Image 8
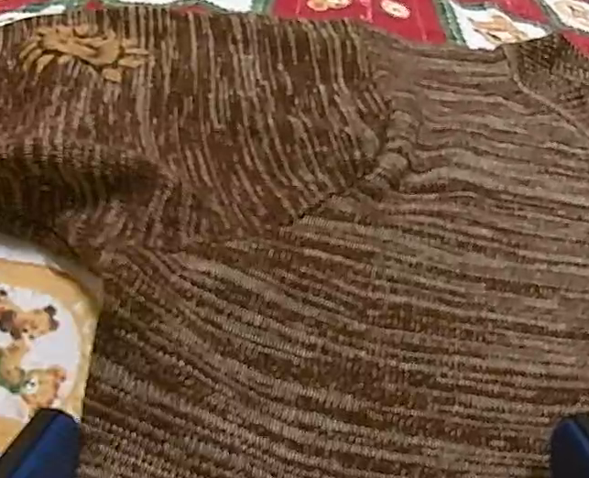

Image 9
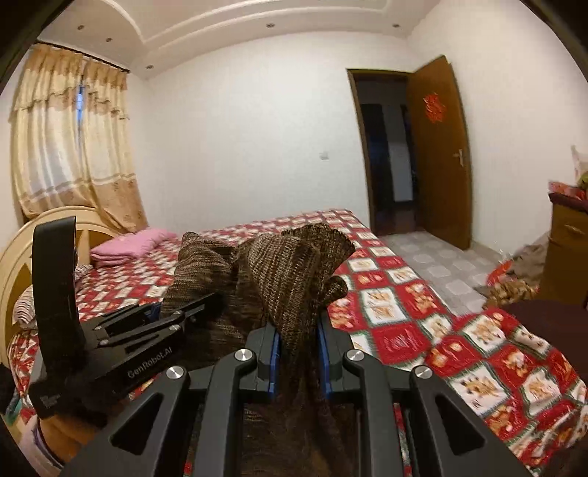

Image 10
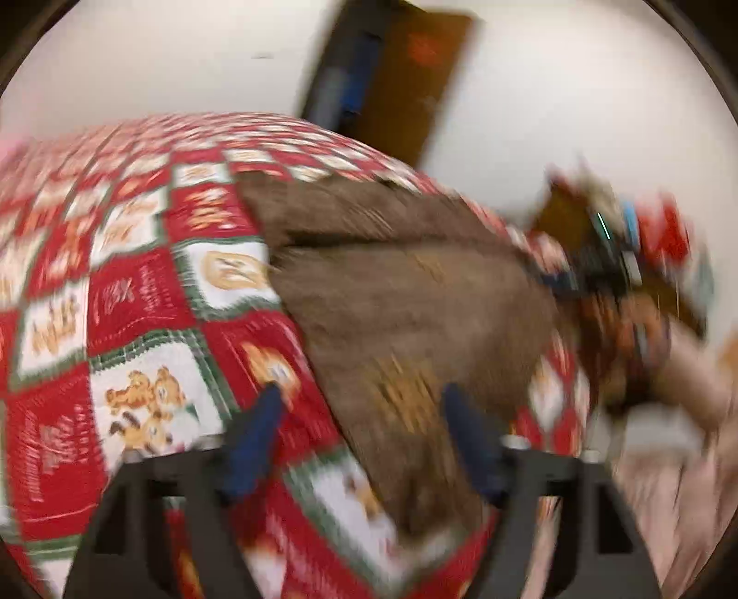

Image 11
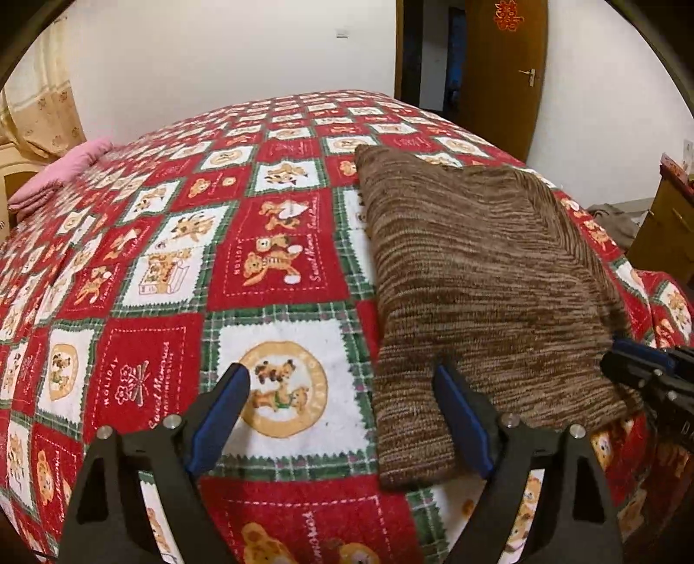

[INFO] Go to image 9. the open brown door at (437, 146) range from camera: 1.840 m
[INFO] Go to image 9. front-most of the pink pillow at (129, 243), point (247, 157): the pink pillow at (129, 243)
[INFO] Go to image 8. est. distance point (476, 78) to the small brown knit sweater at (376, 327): 0.150 m
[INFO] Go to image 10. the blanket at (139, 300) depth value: 0.146 m
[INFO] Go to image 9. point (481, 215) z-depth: 1.542 m
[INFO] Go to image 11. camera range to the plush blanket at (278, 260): 0.182 m
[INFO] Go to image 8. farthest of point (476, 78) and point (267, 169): point (476, 78)
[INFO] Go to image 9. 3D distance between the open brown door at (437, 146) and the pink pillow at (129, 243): 2.924 m
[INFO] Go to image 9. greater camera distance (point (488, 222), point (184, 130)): point (184, 130)
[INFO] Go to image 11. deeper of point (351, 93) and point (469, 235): point (351, 93)
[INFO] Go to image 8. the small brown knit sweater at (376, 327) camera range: 0.126 m
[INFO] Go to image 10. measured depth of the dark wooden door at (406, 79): 1.850 m
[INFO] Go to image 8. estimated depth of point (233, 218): 0.141 m
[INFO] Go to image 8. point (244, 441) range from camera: 0.101 m
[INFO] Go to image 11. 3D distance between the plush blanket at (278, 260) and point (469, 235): 0.130 m
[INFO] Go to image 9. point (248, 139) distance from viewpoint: 2.087 m
